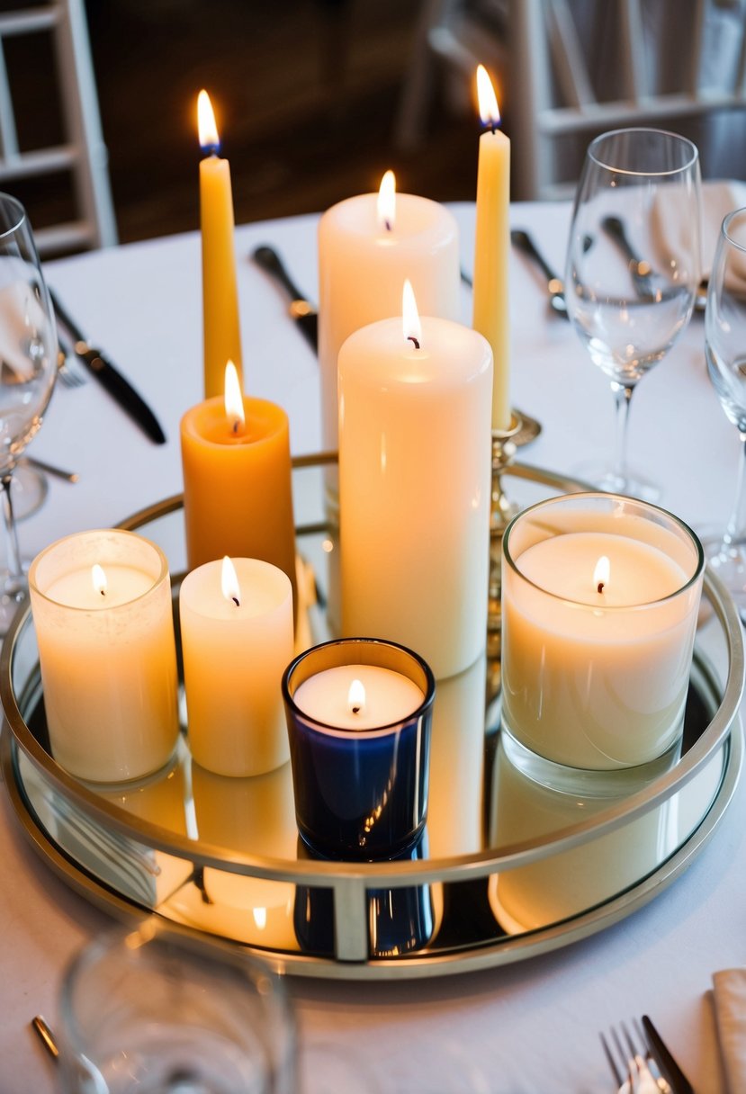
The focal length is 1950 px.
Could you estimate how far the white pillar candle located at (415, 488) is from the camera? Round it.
94 cm
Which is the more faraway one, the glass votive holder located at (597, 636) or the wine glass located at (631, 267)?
the wine glass
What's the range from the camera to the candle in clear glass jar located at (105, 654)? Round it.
90 cm
